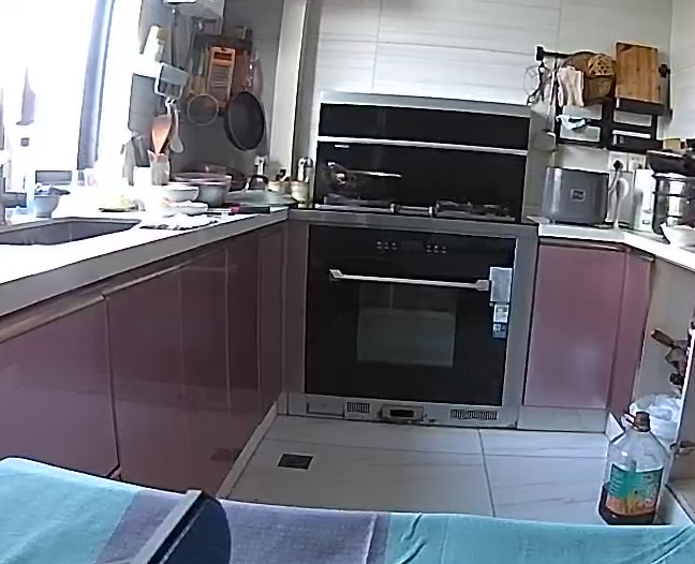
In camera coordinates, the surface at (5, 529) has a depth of thirty-six centimetres.
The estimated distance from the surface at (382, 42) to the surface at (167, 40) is ninety-nine centimetres.
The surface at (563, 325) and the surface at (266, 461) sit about one hundred eighteen centimetres from each other.
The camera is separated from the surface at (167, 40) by two hundred thirty-five centimetres.
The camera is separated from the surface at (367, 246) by two hundred forty centimetres.
